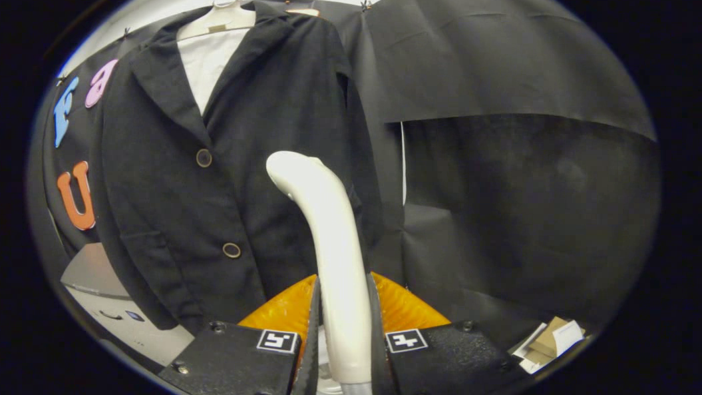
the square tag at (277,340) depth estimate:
0.061 metres.
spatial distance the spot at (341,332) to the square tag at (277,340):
0.043 metres.
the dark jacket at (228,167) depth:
0.211 metres.
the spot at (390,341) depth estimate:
0.066 metres.
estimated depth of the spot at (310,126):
0.253 metres.
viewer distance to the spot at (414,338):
0.065 metres.
